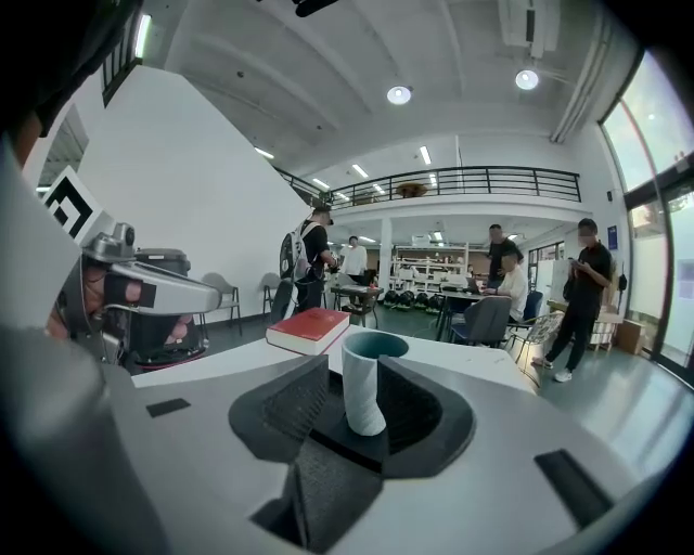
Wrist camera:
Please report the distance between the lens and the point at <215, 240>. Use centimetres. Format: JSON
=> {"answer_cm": 180}
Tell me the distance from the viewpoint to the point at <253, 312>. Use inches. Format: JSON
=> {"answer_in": 92}
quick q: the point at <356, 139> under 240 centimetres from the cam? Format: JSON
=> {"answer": false}
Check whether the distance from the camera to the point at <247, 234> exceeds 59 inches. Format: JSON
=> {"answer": true}
